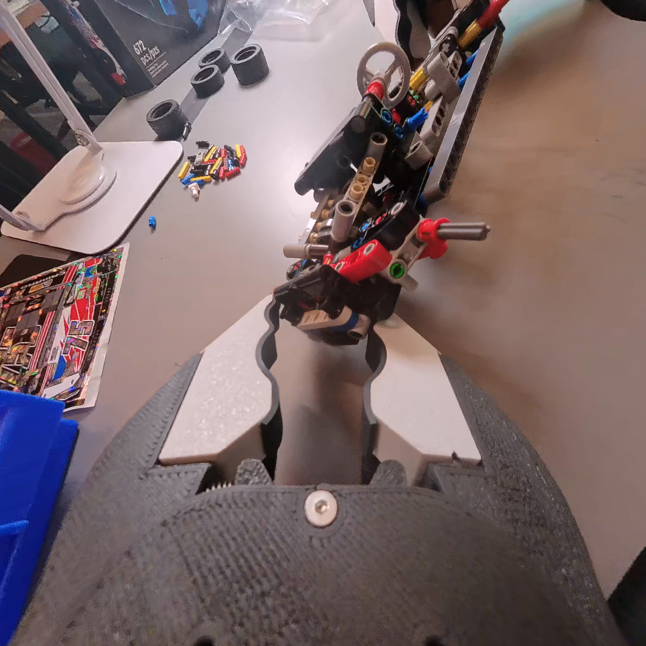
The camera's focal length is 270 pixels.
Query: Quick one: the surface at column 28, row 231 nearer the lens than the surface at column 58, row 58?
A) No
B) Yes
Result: B) Yes
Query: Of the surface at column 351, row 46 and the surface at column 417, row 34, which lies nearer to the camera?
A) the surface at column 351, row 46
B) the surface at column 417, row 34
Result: B) the surface at column 417, row 34
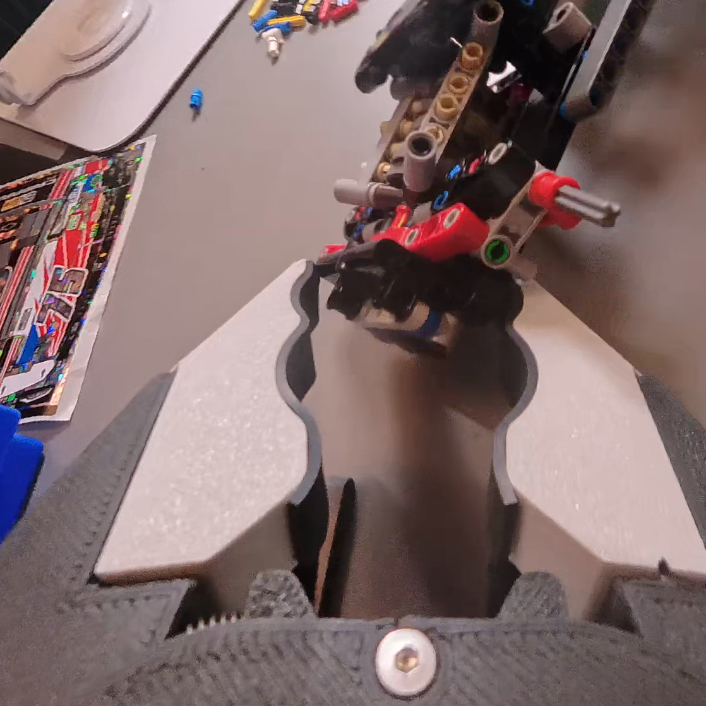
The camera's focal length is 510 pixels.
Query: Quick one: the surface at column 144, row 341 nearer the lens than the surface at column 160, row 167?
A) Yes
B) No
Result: A) Yes
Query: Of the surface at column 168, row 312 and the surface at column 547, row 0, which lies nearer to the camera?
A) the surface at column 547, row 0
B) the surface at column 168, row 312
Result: A) the surface at column 547, row 0
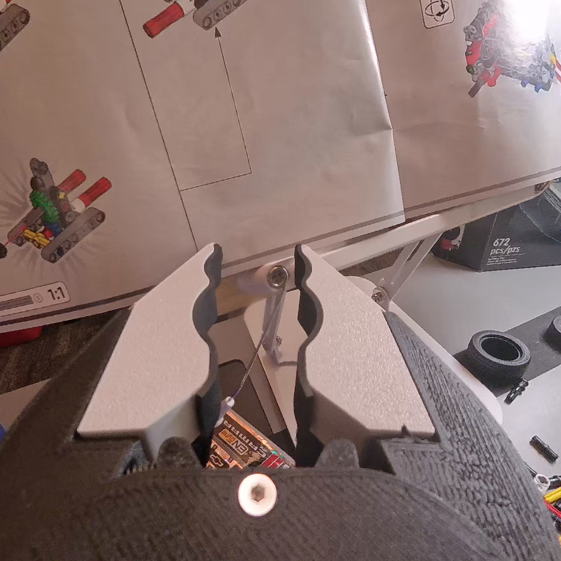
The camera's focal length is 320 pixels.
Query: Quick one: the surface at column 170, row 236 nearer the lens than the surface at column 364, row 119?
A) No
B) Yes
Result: B) Yes
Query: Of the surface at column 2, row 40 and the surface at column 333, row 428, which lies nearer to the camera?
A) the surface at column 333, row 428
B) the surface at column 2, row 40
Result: A) the surface at column 333, row 428
